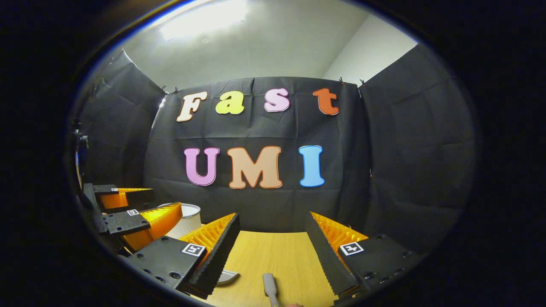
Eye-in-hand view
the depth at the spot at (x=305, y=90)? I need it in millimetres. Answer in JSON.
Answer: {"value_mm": 614}
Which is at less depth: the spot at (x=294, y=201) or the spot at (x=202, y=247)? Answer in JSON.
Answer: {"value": "spot at (x=202, y=247)"}
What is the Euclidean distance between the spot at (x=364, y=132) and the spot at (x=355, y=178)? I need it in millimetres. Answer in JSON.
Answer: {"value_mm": 265}
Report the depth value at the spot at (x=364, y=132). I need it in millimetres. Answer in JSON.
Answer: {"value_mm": 575}
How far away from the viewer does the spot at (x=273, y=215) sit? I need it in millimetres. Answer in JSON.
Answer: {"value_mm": 617}
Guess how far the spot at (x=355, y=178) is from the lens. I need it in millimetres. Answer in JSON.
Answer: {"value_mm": 581}
